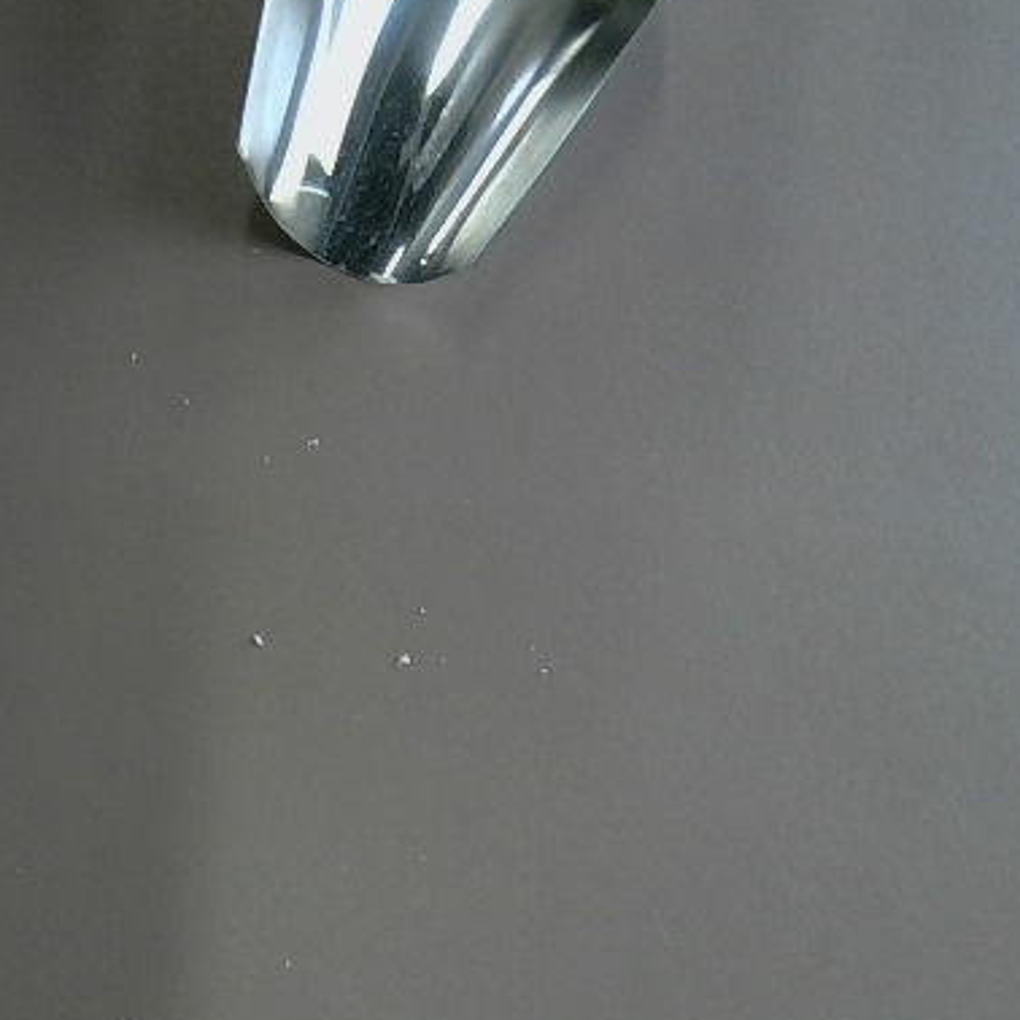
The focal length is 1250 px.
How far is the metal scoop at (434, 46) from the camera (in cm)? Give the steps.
Real size ≈ 8.6 cm
Opposite edges: (263, 12), (604, 80)
Apparent size = √((604 - 263)² + (80 - 12)²) = 348 px
Distance = focal length × real size / apparent size = 1250 × 8.6 / 348 = 30.9 cm
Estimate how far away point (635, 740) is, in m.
0.338
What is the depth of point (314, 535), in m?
0.336
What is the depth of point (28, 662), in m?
0.335
